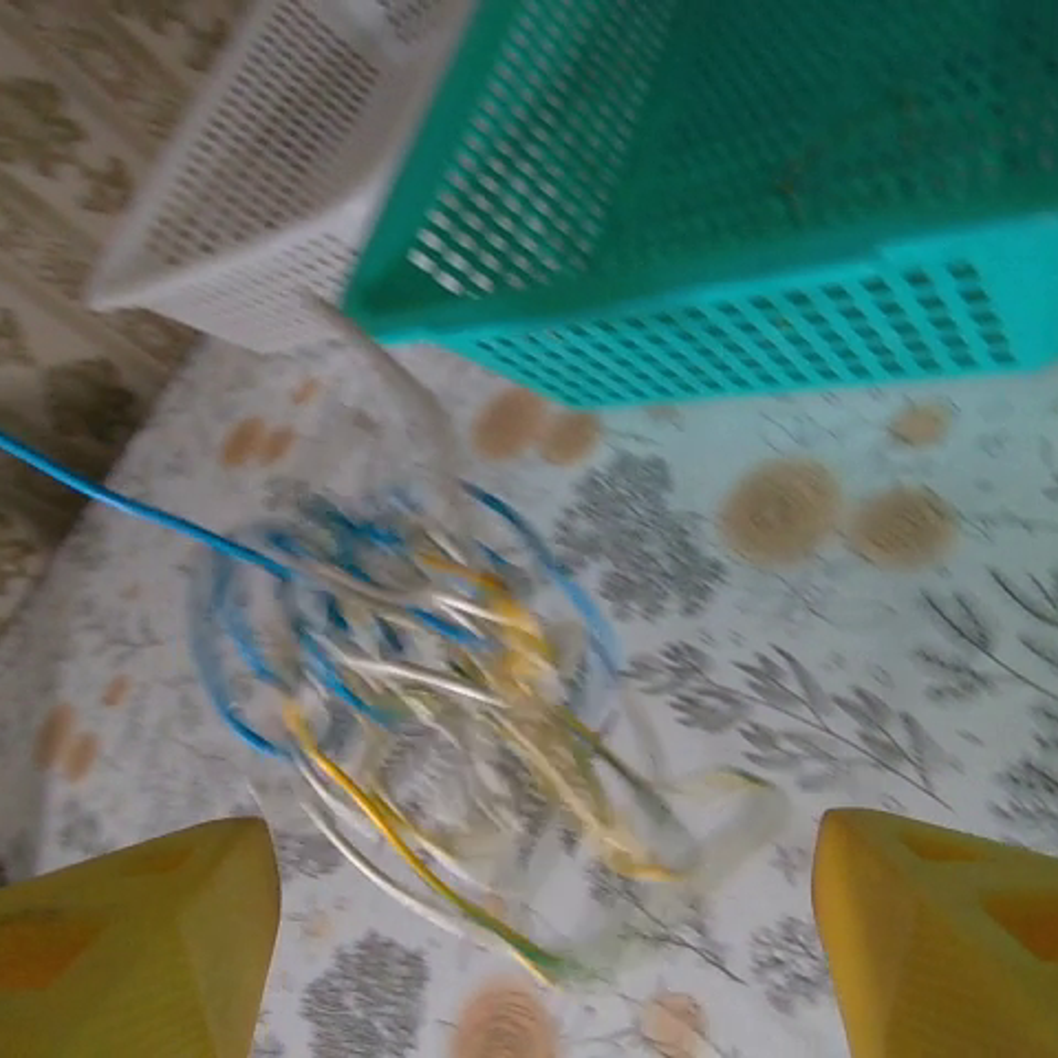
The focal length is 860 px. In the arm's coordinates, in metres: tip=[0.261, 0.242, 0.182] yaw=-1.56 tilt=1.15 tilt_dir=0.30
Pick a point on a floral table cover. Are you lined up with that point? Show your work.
Floral table cover: pixel (1001, 666)
Spot straight below the gripper: (922, 1009)
Offset right in the picture ≈ 0.043 m
Offset up in the picture ≈ 0.080 m
Picture right, in the arm's axes = (cos(yaw), sin(yaw)) = (cos(-1.56), sin(-1.56)) = (0.011, -1.000)
Picture up, in the arm's axes = (-sin(yaw), cos(yaw)) = (1.000, 0.011)
Move = offset right × picture right + offset up × picture up = 0.043 × (0.011, -1.000) + 0.080 × (1.000, 0.011) = (0.080, -0.042) m
Target = tip + move = (0.261, 0.242) + (0.080, -0.042) = (0.341, 0.200) m
Length of the move = √(0.080² + (-0.042)²) = 0.090 m
Lined up (within 0.02 m)? 0.090 ≥ 0.02, so no
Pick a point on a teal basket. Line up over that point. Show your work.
Teal basket: pixel (657, 199)
Spot straight below the gripper: (922, 1009)
Offset right in the picture ≈ -0.026 m
Offset up in the picture ≈ 0.340 m
Picture right, in the arm's axes = (cos(yaw), sin(yaw)) = (cos(-1.56), sin(-1.56)) = (0.011, -1.000)
Picture up, in the arm's axes = (-sin(yaw), cos(yaw)) = (1.000, 0.011)
Move = offset right × picture right + offset up × picture up = -0.026 × (0.011, -1.000) + 0.340 × (1.000, 0.011) = (0.340, 0.030) m
Target = tip + move = (0.261, 0.242) + (0.340, 0.030) = (0.601, 0.272) m
Length of the move = √(0.340² + 0.030²) = 0.341 m
Lined up before the move (within 0.02 m)? 0.341 ≥ 0.02, so no
